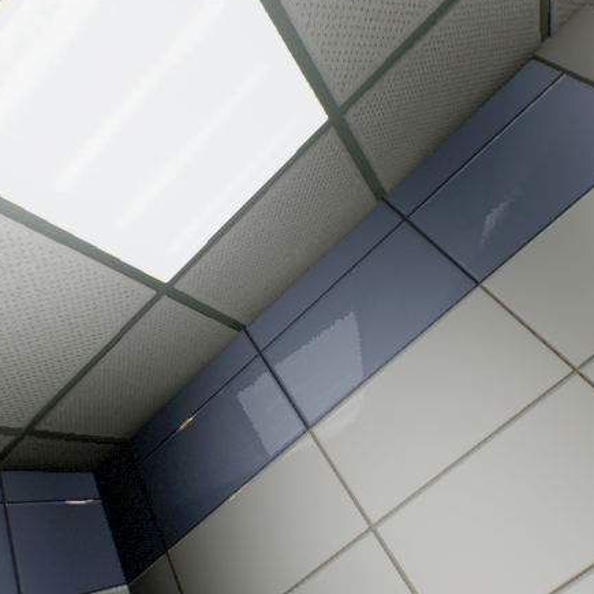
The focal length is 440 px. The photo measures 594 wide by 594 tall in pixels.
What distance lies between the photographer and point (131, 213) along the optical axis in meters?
1.60

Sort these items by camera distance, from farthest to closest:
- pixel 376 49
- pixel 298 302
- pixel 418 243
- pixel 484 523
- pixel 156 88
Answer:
pixel 298 302, pixel 418 243, pixel 376 49, pixel 484 523, pixel 156 88

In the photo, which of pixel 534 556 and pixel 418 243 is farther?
pixel 418 243

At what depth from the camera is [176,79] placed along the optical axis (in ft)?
4.56

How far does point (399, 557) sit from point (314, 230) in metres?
1.48

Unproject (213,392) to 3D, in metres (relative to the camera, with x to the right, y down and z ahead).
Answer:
(-0.46, 0.53, 2.35)

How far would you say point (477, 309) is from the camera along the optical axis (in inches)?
73.1

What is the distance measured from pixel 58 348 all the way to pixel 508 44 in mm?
2354

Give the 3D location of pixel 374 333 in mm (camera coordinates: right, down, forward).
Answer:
(364, 180, 2036)

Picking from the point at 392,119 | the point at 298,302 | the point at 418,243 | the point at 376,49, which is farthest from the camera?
the point at 298,302

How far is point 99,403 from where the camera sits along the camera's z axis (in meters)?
2.18

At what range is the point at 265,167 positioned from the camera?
1.77 meters

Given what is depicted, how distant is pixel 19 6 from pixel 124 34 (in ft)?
0.80

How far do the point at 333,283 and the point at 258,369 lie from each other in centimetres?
59

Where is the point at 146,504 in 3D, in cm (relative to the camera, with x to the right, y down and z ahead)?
(-82, 114, 230)

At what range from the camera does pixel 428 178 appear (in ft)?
7.23

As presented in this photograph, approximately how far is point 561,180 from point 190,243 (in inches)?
62.2

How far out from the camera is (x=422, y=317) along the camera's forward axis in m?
1.96

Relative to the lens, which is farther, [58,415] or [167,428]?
[167,428]

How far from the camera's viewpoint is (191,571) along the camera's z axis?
6.66 ft

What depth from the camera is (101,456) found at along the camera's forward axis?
250 cm

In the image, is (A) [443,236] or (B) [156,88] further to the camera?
(A) [443,236]

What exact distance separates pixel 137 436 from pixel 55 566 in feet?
2.40
